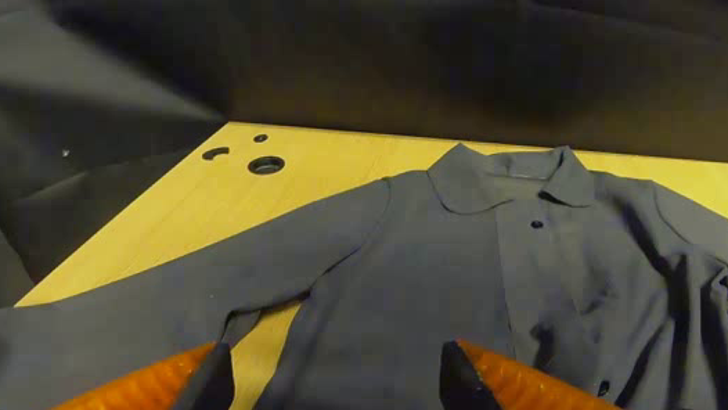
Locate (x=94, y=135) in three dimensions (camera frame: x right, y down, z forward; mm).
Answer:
(-468, -126, 660)

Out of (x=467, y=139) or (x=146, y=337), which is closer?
(x=146, y=337)

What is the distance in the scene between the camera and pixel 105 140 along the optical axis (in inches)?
26.54

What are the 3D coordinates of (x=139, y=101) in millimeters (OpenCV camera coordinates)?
(-383, -191, 665)

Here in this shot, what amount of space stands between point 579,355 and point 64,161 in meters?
0.81

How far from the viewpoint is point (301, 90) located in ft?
2.08

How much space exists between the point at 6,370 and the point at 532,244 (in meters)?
0.54

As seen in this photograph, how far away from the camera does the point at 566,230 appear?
463 mm

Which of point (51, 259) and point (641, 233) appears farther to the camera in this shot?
point (51, 259)

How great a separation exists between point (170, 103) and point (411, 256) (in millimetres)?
516

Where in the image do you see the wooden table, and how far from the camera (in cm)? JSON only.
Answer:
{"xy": [312, 165], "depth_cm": 60.3}

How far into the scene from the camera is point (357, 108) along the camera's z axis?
64.1 centimetres

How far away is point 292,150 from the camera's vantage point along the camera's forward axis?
641mm

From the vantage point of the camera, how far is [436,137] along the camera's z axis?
654mm

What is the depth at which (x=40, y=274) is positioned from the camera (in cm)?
68.5

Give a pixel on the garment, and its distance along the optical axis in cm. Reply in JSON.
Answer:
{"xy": [422, 310], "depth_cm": 36.6}

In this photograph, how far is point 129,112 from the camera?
668 millimetres

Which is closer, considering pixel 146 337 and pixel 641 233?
pixel 146 337

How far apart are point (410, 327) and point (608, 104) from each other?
433 millimetres
